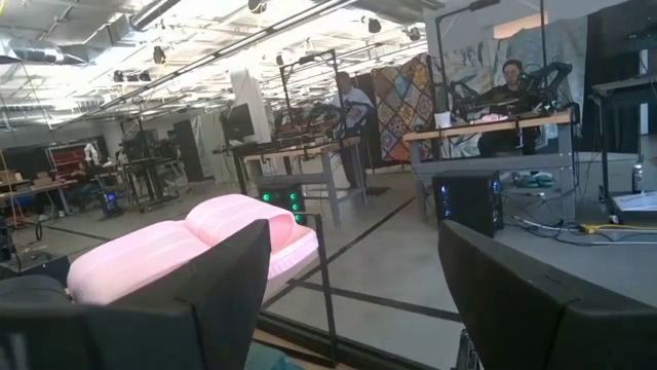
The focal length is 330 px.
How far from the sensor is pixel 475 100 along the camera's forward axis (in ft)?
9.69

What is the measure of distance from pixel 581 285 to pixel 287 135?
4604 millimetres

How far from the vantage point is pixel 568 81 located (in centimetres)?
291.6

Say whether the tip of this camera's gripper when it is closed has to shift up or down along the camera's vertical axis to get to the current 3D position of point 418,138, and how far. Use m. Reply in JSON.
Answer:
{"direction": "up", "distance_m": 0.434}

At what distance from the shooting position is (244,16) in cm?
486.9

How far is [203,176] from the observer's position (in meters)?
5.23

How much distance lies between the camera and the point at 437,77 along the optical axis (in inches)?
138.65

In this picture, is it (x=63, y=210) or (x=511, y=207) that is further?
(x=63, y=210)

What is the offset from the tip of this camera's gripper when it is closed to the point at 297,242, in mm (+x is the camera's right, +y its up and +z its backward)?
(-36, -32, -184)

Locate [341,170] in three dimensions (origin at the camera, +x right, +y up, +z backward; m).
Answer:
(0.187, 0.171, -4.212)

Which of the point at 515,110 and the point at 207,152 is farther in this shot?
the point at 207,152

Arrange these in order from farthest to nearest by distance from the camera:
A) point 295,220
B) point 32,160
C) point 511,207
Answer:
point 32,160 > point 511,207 > point 295,220

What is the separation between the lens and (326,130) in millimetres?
4395

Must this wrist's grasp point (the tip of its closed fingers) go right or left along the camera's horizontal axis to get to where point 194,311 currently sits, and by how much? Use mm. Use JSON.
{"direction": "left", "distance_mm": 34}

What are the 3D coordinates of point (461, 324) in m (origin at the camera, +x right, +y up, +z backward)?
(0.701, -0.728, -1.726)

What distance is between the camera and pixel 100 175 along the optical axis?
16.673 feet

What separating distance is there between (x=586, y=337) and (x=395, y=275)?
8.005 ft

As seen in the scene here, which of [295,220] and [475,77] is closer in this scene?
[295,220]

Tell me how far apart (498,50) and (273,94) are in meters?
2.95

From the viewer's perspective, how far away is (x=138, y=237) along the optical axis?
28.3cm

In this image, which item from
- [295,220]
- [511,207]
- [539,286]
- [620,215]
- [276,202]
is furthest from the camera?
[276,202]

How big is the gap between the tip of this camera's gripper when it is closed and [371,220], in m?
3.65

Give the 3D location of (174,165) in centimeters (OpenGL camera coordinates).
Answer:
(-237.5, 27.7, -520.4)

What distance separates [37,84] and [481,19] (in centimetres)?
582.3

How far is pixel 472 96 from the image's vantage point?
3031 mm

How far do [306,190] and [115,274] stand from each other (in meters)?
3.83

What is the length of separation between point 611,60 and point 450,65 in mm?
1336
